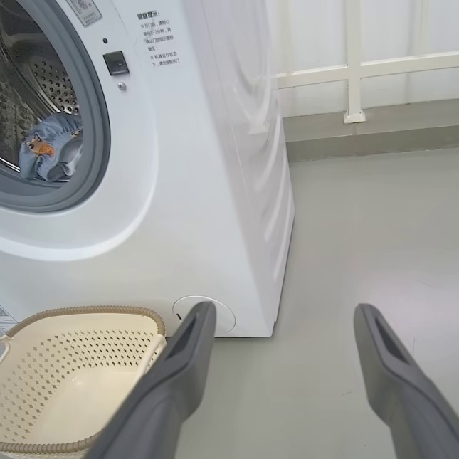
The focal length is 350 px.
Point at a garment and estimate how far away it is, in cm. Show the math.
Pixel: (50, 148)
Edges: (46, 181), (54, 114)
Size in pixels = √((54 − 46)² + (181 − 114)²) = 67 px
Physical size ≈ 10.2 cm
Depth = focal length × physical size / size in pixels = 350 × 10.2 / 67 = 53.3 cm
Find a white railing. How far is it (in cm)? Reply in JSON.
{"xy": [357, 70], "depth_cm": 107.4}
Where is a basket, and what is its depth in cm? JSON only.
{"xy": [82, 351], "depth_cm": 59.9}
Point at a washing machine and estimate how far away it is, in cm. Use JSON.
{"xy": [155, 230], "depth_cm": 46.7}
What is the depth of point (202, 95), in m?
0.346
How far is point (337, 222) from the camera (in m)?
0.852
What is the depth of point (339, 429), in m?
0.462
